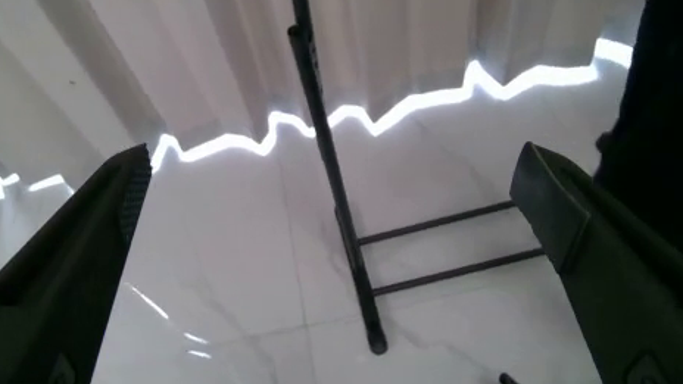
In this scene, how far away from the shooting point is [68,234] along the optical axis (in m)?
0.15

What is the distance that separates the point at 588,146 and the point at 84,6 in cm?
122.7

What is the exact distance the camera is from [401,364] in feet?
3.37

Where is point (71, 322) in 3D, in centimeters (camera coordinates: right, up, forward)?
(-7.9, -3.8, 13.3)

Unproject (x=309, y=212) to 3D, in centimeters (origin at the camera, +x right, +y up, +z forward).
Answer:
(-8.3, -5.3, 122.4)

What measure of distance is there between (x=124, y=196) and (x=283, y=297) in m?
0.98

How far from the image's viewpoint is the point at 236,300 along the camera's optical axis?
1.12m

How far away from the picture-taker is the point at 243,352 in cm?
106.0

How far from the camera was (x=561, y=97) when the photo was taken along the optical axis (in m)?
1.33

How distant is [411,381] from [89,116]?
976 millimetres

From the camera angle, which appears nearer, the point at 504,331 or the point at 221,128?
the point at 504,331

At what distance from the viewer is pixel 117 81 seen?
1.10 metres

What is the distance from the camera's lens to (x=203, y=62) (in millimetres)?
1107

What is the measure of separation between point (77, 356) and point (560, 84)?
1429 millimetres

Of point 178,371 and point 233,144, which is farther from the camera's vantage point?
point 233,144

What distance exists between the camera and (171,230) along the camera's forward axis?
1223 millimetres

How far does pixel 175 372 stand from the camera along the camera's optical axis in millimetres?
1047

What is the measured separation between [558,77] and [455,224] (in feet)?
1.78

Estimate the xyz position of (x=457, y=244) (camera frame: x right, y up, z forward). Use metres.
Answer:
(0.267, -0.124, 1.154)

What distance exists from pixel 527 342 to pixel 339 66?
749mm

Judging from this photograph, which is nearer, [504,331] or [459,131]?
[504,331]
